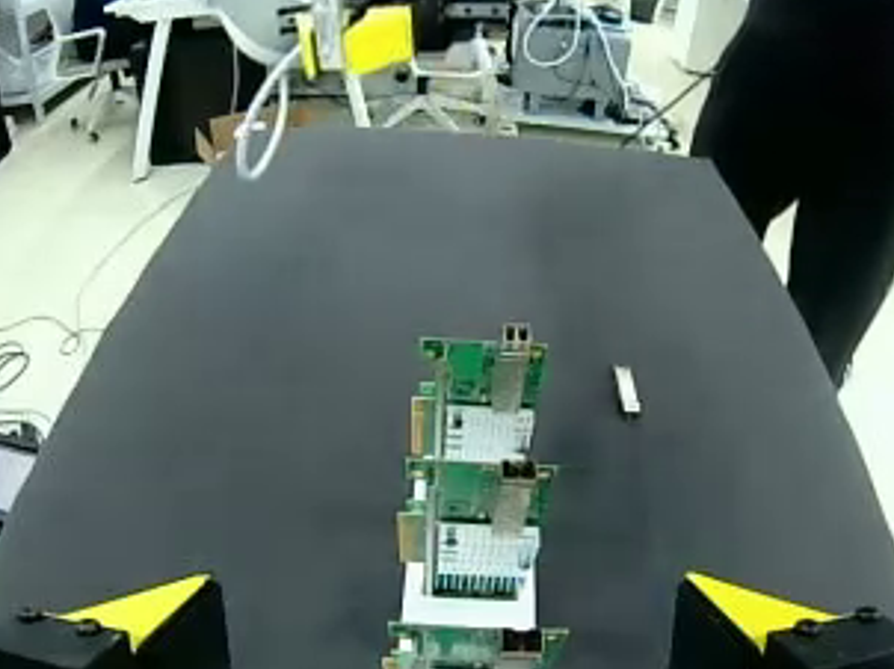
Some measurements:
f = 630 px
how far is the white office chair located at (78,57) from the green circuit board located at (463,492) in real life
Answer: 407.1 cm
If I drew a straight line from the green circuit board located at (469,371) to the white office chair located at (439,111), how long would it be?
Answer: 247.9 cm
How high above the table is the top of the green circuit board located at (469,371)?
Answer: 14.4 cm
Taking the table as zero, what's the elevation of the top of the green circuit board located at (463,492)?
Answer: 14.8 cm
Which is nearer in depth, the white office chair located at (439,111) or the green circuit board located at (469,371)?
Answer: The green circuit board
